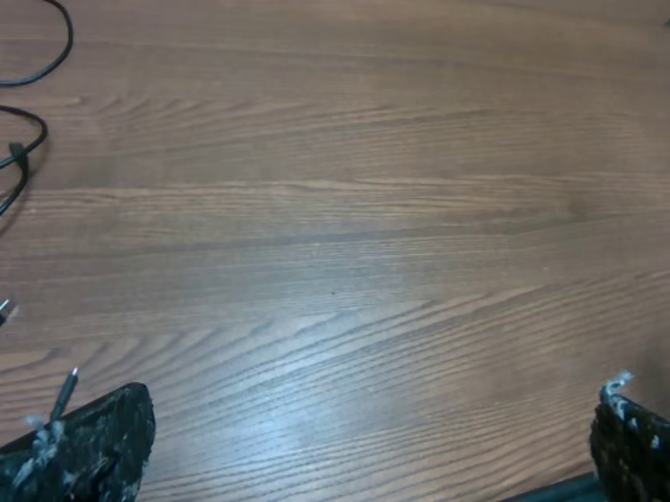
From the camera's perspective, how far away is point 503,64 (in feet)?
2.35

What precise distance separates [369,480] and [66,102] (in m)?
0.50

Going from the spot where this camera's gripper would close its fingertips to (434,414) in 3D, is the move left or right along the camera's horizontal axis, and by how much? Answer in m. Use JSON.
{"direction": "right", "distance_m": 0.090}

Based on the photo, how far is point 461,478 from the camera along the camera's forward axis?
0.42 metres

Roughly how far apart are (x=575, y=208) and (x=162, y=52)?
1.901 feet

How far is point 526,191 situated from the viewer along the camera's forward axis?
598 mm

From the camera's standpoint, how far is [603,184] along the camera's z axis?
63.6cm

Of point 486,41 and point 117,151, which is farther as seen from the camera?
point 486,41

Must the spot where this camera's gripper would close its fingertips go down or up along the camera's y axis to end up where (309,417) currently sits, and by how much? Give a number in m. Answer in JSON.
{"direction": "down", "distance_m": 0.119}

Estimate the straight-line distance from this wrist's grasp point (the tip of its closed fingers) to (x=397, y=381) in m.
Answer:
0.37

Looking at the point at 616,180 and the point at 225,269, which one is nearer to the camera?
the point at 225,269

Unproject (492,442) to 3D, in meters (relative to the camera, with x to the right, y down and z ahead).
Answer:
(0.156, 0.191, 0.437)

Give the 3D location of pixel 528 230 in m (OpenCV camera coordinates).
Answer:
(0.251, -0.026, 0.567)

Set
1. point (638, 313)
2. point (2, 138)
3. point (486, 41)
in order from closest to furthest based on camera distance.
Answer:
point (2, 138) < point (638, 313) < point (486, 41)

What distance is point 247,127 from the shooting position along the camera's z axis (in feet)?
1.81

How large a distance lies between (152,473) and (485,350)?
333 millimetres

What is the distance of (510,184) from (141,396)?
586 millimetres

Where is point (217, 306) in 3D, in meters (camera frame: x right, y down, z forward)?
(-0.112, 0.053, 0.449)

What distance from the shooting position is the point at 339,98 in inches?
23.85

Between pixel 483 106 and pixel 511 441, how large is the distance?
0.47 m

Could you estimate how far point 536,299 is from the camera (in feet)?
1.71

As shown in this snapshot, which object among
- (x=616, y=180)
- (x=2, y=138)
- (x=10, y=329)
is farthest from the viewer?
(x=616, y=180)

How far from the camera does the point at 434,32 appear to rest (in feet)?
2.35

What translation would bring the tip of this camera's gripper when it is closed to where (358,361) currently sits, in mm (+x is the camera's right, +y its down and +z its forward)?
(15, 76, 354)

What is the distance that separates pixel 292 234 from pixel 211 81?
9.13 inches

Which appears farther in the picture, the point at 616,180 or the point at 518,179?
the point at 616,180

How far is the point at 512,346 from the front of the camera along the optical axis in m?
0.49
